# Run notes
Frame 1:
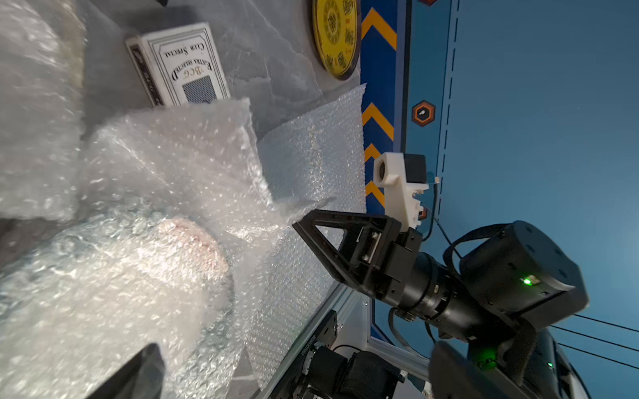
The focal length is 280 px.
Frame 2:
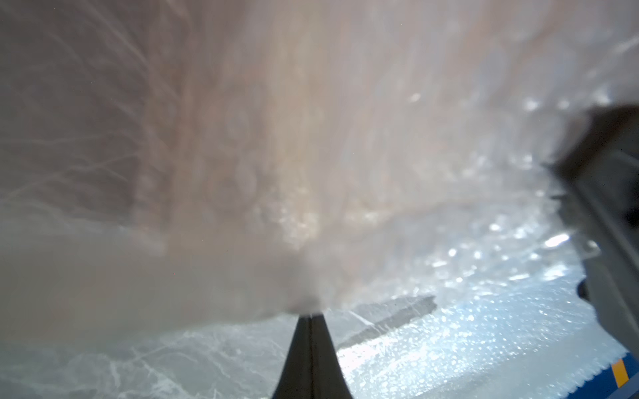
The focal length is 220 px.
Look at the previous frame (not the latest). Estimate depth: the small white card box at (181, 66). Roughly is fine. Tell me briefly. Around 20 centimetres.
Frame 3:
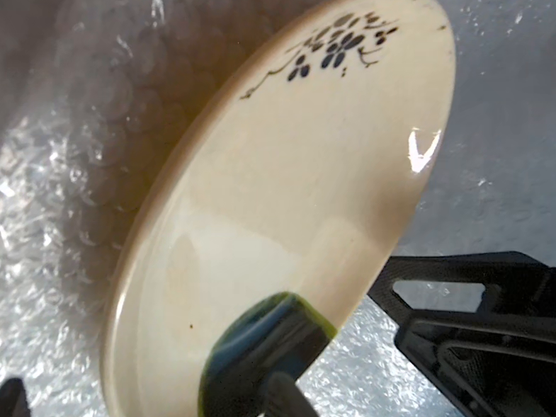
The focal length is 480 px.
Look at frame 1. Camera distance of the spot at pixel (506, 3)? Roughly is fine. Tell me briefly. It's roughly 45 centimetres from the lens.
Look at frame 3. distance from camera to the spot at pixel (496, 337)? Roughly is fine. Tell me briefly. Close to 21 centimetres.
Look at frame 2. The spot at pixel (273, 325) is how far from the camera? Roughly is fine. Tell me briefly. The spot at pixel (273, 325) sits about 13 centimetres away.
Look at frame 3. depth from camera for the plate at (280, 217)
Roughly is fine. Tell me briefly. About 17 centimetres from the camera.
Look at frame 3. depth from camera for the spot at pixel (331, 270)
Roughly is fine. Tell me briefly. Estimated at 21 centimetres.
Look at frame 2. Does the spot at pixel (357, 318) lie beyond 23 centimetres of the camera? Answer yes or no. no
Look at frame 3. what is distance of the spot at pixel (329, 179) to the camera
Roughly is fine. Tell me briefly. 18 centimetres or so.
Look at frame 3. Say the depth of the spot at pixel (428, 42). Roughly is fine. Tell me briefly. It's roughly 15 centimetres from the lens.
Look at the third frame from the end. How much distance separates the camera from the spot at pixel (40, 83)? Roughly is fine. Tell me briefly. 12 centimetres from the camera.
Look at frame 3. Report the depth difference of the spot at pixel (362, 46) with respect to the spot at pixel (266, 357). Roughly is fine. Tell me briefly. Approximately -6 centimetres.
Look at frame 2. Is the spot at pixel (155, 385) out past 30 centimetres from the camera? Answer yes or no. no
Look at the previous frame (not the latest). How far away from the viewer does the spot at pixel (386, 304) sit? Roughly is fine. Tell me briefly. Looks like 15 centimetres.
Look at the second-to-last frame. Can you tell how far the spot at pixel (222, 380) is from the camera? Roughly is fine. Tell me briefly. Depth: 14 centimetres.
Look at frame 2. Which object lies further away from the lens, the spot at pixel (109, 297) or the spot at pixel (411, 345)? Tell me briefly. The spot at pixel (411, 345) is further away.
